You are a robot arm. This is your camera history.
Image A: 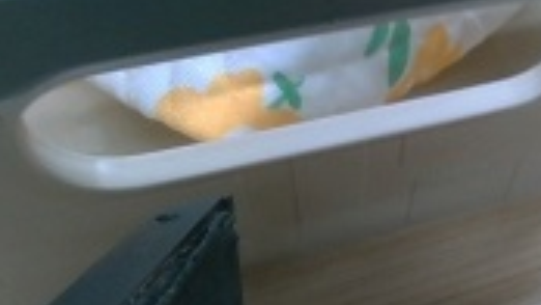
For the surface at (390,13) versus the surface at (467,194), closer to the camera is the surface at (390,13).
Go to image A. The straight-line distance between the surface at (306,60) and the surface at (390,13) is 5.0 centimetres.
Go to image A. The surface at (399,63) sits 14.4 centimetres from the camera.
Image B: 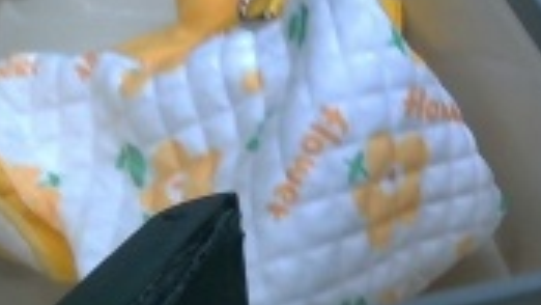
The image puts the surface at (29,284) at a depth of 24.2 centimetres.
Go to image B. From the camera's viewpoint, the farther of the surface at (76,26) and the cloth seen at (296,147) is the surface at (76,26).
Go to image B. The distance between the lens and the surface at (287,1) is 21.4 centimetres.
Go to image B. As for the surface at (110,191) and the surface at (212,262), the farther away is the surface at (110,191).
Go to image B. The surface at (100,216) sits 21.8 centimetres from the camera.
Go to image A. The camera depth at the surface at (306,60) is 13.8 centimetres.
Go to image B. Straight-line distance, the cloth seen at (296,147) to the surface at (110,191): 7.2 centimetres.
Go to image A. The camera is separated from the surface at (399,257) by 15.6 centimetres.
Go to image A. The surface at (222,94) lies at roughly 13.9 centimetres from the camera.
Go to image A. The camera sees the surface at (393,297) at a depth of 15.0 centimetres.
